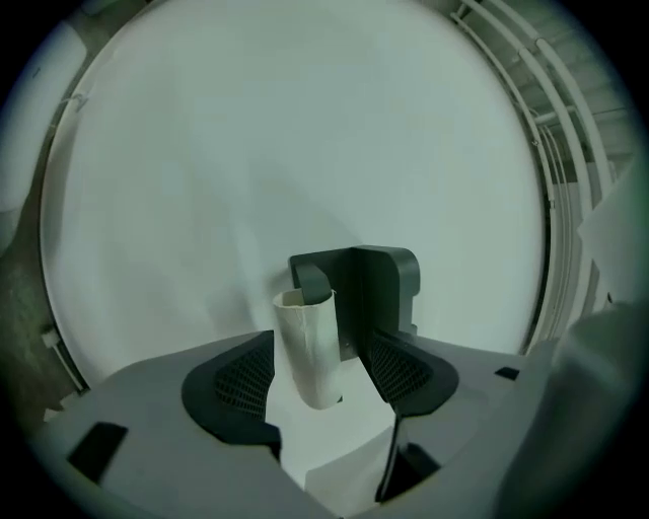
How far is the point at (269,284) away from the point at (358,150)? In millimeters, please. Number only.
210

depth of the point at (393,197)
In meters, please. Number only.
0.192

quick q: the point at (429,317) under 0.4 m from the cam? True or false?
True.

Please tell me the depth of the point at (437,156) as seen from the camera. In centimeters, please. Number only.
19.8

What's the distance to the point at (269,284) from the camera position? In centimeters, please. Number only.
17.9

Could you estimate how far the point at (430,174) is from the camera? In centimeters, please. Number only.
19.8

